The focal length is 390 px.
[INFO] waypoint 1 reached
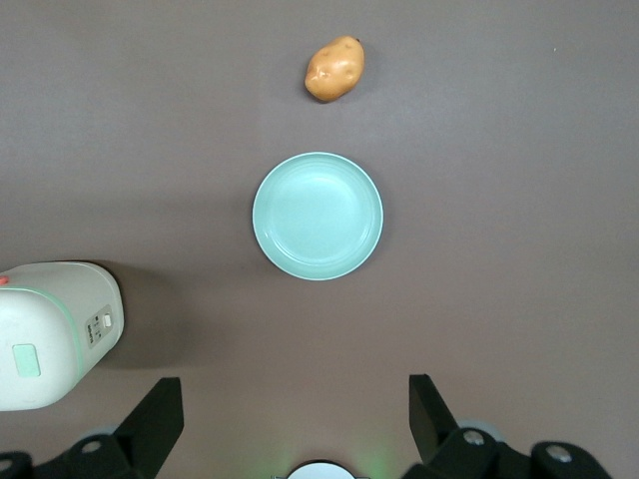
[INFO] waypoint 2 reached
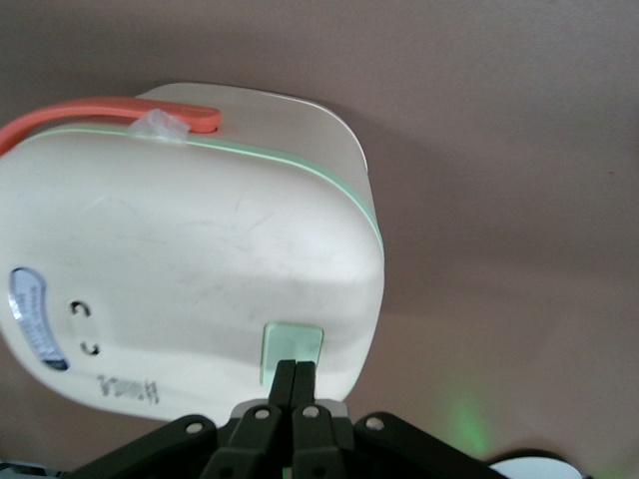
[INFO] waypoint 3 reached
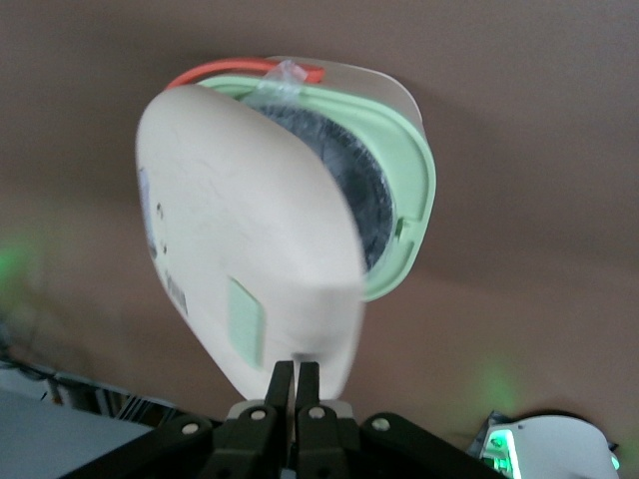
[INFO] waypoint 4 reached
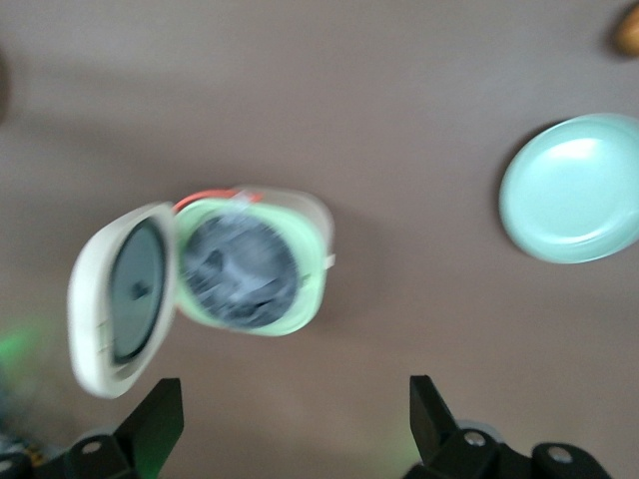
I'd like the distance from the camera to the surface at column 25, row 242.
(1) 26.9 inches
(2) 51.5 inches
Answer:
1
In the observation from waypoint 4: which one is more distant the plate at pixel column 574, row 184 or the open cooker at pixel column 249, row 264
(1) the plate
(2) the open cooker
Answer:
1
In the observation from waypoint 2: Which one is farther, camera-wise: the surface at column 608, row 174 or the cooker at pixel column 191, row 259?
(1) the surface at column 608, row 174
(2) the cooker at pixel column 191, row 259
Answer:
1
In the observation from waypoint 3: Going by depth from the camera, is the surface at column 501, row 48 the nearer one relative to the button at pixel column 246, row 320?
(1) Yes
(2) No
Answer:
2
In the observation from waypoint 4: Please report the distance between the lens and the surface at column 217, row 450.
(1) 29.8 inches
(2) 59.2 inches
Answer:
1
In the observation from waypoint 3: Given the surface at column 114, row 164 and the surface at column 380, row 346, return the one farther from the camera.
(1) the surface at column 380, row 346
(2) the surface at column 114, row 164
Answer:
1
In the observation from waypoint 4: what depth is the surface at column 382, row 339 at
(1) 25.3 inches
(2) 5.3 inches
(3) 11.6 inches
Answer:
1
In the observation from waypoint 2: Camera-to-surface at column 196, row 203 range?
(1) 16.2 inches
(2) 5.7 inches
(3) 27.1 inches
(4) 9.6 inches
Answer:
2
